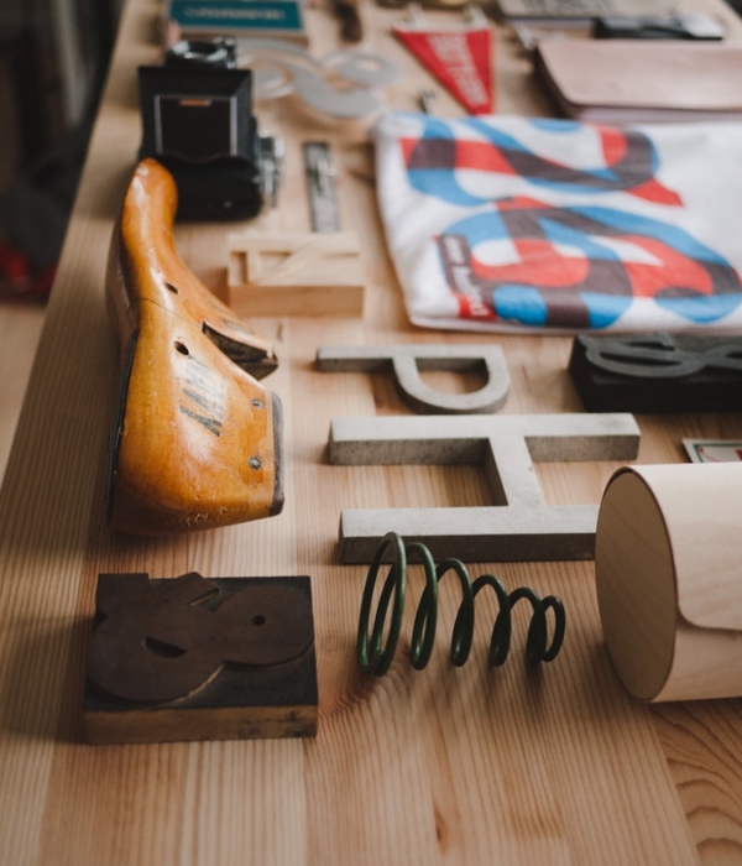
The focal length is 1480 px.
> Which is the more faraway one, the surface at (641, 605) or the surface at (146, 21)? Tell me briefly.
My answer is the surface at (146, 21).
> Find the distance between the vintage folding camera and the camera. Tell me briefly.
About 0.98 metres.
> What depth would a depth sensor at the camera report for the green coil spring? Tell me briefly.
It's roughly 0.72 metres from the lens.
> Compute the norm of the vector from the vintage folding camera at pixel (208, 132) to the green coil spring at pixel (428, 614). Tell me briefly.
Around 0.41 metres.
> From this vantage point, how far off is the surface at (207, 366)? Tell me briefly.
Roughly 0.79 metres from the viewpoint.
